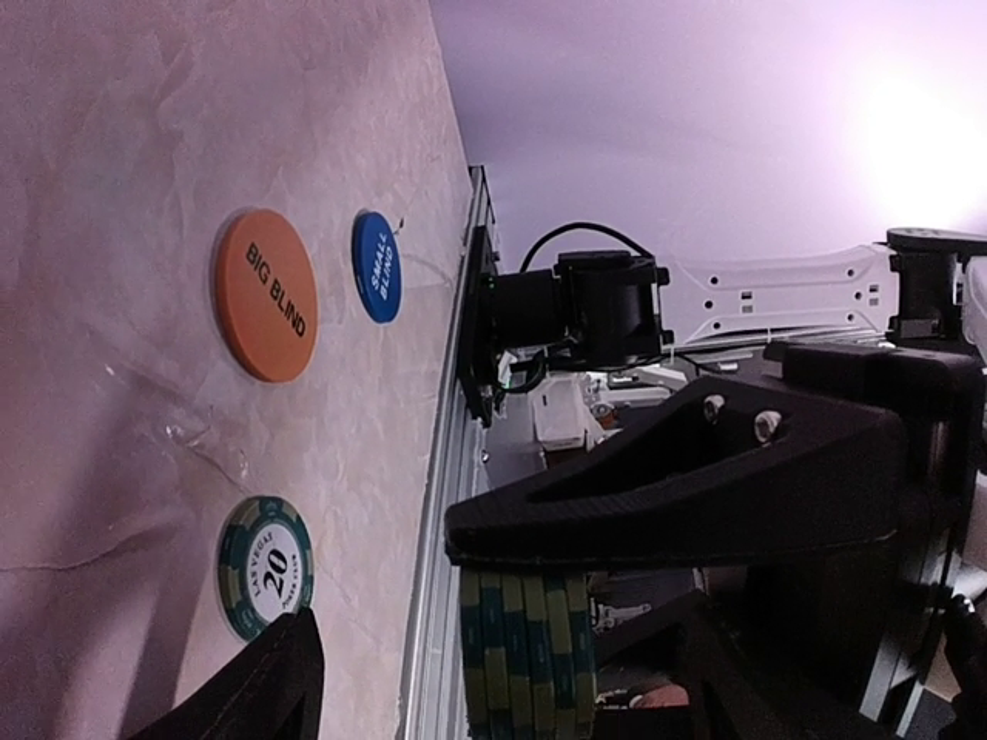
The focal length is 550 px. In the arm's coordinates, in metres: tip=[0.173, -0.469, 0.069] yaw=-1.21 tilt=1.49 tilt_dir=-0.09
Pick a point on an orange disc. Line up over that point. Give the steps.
Orange disc: pixel (266, 281)
Spot straight below the gripper: (501, 640)
Error right in the image ≈ -0.024 m
Error up in the image ≈ 0.087 m
Image right, in the arm's axes = (cos(yaw), sin(yaw)) = (cos(-1.21), sin(-1.21)) = (0.353, -0.936)
Image up, in the arm's axes = (-sin(yaw), cos(yaw)) = (0.936, 0.353)
Move = error right × image right + error up × image up = -0.024 × (0.353, -0.936) + 0.087 × (0.936, 0.353) = (0.073, 0.053) m
Target = tip + move = (0.173, -0.469) + (0.073, 0.053) = (0.246, -0.416) m
Distance to move = √(0.073² + 0.053²) = 0.090 m
Lined up already (within 0.02 m)? 0.090 ≥ 0.02, so no
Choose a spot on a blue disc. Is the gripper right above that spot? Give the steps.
Blue disc: pixel (375, 245)
Spot straight below the gripper: (501, 640)
Error right in the image ≈ 0.027 m (as if seen from straight overhead; perspective puts the point's pixel left of the landing spot)
Error up in the image ≈ 0.161 m
Image right, in the arm's axes = (cos(yaw), sin(yaw)) = (cos(-1.21), sin(-1.21)) = (0.353, -0.936)
Image up, in the arm's axes = (-sin(yaw), cos(yaw)) = (0.936, 0.353)
Move = error right × image right + error up × image up = 0.027 × (0.353, -0.936) + 0.161 × (0.936, 0.353) = (0.160, 0.032) m
Target = tip + move = (0.173, -0.469) + (0.160, 0.032) = (0.333, -0.437) m
Distance to move = √(0.160² + 0.032²) = 0.163 m
Lined up (within 0.02 m)? 0.163 ≥ 0.02, so no
